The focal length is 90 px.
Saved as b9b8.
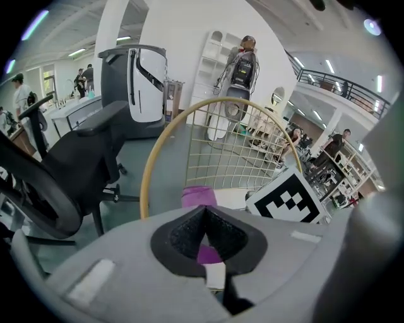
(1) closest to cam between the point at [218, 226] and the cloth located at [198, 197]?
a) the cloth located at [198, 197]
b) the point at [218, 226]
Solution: b
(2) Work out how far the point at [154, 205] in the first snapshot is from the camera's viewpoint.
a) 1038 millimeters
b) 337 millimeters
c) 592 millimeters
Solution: c
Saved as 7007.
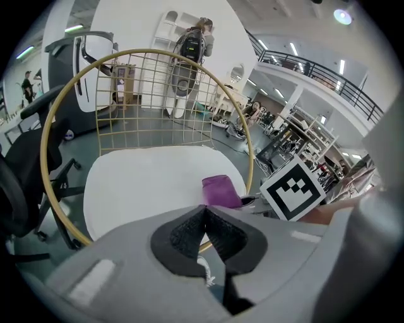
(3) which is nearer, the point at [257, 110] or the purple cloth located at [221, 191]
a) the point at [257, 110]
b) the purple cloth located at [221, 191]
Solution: b
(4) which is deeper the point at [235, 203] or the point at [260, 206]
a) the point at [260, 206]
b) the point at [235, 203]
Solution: b
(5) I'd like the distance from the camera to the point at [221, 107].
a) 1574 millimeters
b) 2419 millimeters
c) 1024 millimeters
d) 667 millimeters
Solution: b
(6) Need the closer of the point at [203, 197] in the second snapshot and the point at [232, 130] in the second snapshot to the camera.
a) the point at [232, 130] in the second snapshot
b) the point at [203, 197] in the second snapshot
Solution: b
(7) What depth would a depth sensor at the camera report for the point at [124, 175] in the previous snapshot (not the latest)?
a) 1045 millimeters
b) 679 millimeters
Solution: b
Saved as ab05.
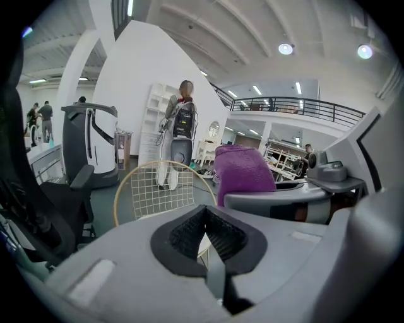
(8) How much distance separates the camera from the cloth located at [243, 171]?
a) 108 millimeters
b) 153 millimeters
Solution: a
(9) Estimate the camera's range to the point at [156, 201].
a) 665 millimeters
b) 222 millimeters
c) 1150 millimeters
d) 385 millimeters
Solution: c
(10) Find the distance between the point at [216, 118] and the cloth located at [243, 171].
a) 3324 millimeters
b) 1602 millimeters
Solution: a
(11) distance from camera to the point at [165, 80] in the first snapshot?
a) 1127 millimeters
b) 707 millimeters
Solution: a
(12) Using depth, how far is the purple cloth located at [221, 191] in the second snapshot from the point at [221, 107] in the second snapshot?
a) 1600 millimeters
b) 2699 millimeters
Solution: b
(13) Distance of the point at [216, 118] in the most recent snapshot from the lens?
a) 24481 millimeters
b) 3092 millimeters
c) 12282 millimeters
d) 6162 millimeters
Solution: b
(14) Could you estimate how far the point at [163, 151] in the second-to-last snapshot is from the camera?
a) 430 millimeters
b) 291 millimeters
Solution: b
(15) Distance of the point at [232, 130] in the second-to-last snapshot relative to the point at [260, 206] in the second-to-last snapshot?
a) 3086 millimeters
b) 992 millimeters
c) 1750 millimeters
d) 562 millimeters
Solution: c
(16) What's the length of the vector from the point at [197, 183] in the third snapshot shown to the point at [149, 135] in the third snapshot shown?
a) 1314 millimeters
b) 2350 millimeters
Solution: a
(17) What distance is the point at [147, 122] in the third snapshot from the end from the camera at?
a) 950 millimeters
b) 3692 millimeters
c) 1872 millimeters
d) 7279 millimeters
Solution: a
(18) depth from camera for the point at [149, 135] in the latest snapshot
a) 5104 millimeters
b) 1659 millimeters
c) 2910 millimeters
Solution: b
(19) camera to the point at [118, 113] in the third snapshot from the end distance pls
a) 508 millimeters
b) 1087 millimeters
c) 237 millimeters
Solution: c
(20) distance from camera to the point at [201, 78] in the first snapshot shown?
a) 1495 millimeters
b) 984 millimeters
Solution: a
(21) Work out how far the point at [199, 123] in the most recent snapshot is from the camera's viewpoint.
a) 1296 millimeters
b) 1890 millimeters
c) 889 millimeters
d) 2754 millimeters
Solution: d
